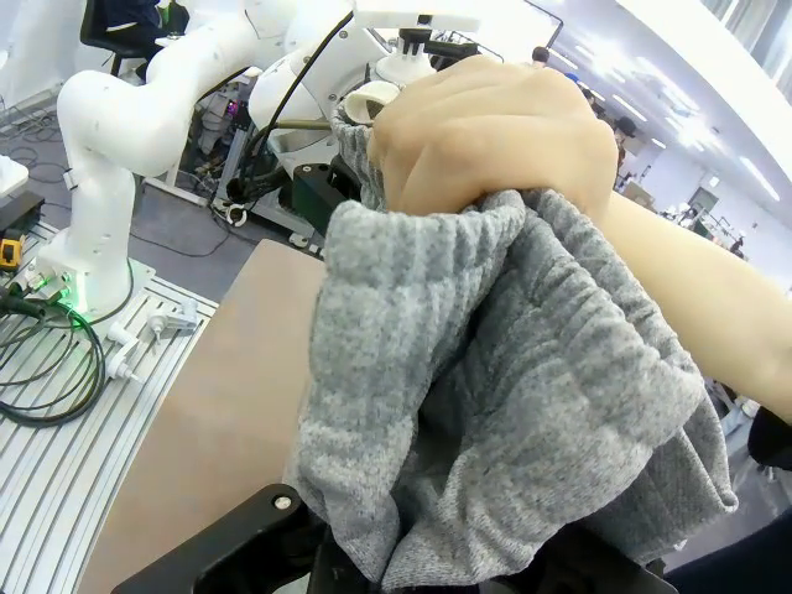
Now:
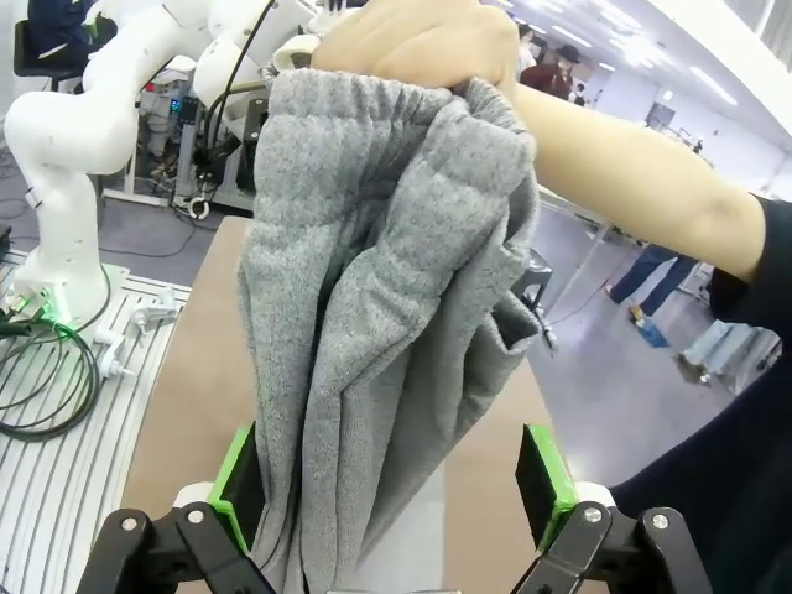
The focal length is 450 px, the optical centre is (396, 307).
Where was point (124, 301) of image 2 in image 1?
[144, 302]
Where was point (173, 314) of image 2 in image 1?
[192, 327]
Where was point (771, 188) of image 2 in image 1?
out of view
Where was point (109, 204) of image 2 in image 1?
[148, 192]
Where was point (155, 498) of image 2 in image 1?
[141, 521]
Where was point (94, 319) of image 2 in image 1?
[111, 315]
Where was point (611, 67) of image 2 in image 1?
[663, 144]
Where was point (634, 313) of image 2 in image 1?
hidden
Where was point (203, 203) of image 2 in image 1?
[242, 211]
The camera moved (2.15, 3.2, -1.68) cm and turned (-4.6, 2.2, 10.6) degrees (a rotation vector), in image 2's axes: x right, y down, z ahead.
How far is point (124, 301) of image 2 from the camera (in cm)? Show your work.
Same point in image 1: (144, 302)
Lens distortion: too large to triangulate
Estimated depth ≈ 74.9 cm
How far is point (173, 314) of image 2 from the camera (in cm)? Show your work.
Same point in image 1: (192, 327)
Lens distortion: too large to triangulate
Estimated depth ≈ 76.8 cm
